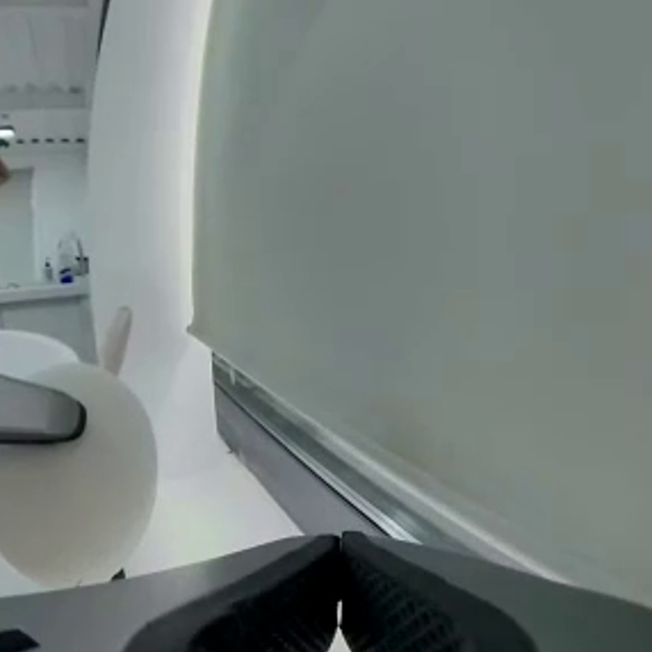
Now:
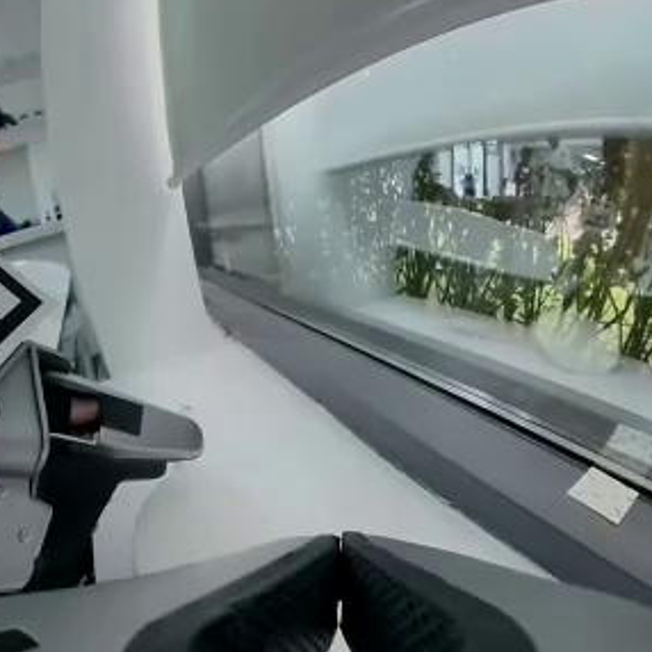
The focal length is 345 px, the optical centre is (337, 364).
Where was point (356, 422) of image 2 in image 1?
hidden
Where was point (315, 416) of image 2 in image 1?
hidden
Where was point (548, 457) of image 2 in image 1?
hidden
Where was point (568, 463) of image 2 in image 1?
hidden
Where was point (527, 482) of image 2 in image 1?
hidden
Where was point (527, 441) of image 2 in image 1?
hidden
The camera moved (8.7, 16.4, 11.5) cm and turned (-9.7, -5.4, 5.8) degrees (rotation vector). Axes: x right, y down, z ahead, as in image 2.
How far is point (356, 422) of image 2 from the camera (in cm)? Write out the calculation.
Same point in image 1: hidden, so can't triangulate
Estimated depth ≈ 36.3 cm
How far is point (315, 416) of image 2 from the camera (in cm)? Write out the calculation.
Same point in image 1: hidden, so can't triangulate
Estimated depth ≈ 41.1 cm
